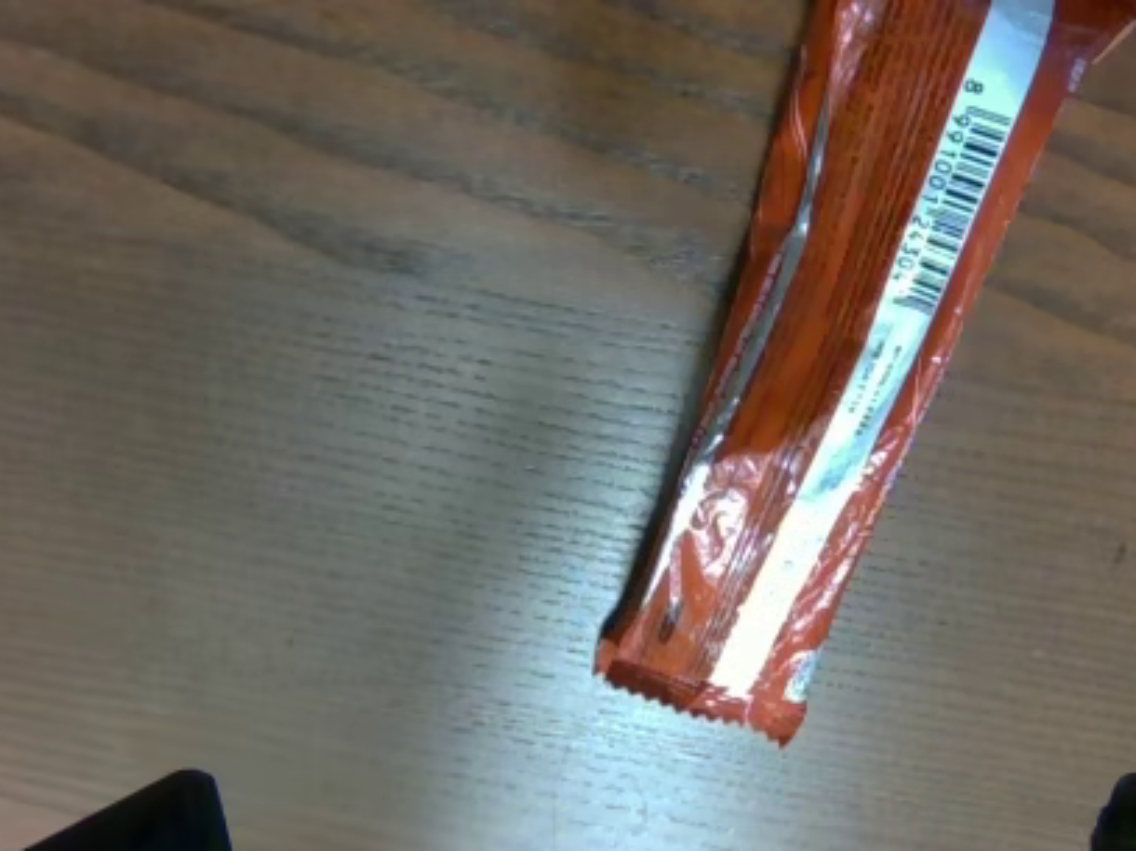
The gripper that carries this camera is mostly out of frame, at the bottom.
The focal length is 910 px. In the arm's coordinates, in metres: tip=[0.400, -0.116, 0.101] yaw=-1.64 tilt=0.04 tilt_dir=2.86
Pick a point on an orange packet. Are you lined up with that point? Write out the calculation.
Orange packet: pixel (933, 79)
Where the gripper would land: (657, 416)
Error right in the image ≈ 0.040 m
Error up in the image ≈ 0.068 m
Image right, in the arm's axes = (cos(yaw), sin(yaw)) = (cos(-1.64), sin(-1.64)) = (-0.069, -0.998)
Image up, in the arm's axes = (-sin(yaw), cos(yaw)) = (0.998, -0.069)
Move = error right × image right + error up × image up = 0.040 × (-0.069, -0.998) + 0.068 × (0.998, -0.069) = (0.065, -0.045) m
Target = tip + move = (0.400, -0.116) + (0.065, -0.045) = (0.465, -0.161) m
Distance to move = √(0.065² + (-0.045)²) = 0.079 m
Lined up (within 0.02 m)? 0.079 ≥ 0.02, so no
